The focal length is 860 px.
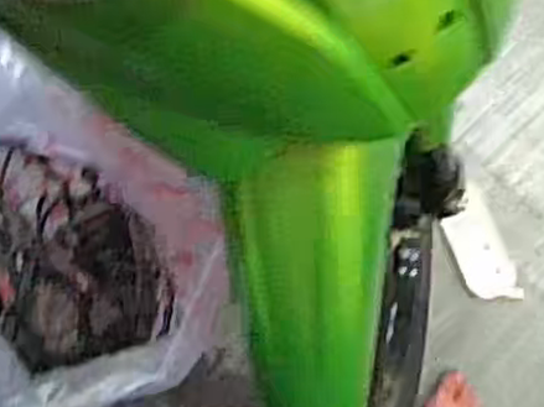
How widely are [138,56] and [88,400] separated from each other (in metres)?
0.315

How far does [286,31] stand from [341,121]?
3.64 inches

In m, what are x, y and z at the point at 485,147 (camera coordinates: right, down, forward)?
(0.303, -0.082, 1.296)

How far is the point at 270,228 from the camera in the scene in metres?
0.639

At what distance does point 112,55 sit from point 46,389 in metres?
0.313

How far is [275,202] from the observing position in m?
0.629

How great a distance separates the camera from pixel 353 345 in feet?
2.276

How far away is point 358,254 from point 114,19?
0.895 feet

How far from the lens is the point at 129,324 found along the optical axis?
1252mm

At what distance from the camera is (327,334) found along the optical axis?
26.26 inches

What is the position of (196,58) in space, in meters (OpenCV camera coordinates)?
(-0.048, -0.091, 0.535)

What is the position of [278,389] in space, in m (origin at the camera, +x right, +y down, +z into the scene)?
(0.003, 0.141, 0.667)

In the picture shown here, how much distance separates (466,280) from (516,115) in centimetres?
24.8

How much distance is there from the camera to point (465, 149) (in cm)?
129.8

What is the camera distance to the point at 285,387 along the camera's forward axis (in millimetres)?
664

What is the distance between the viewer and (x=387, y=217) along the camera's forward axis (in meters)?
0.698

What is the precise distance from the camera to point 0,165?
1.237 metres
